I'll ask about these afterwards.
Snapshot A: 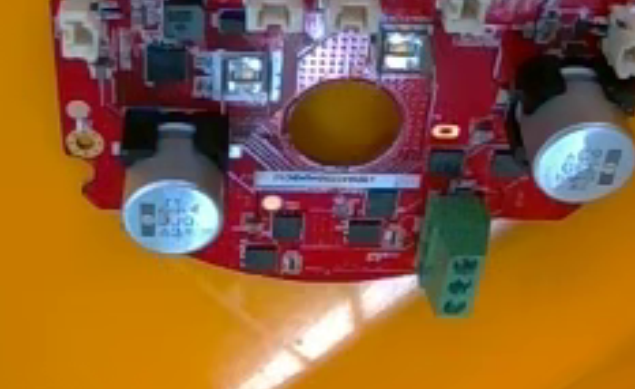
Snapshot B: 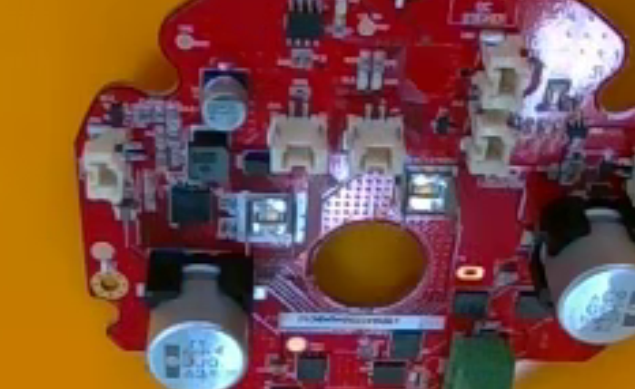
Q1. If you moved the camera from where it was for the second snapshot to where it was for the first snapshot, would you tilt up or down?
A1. down

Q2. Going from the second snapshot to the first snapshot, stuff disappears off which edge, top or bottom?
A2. top

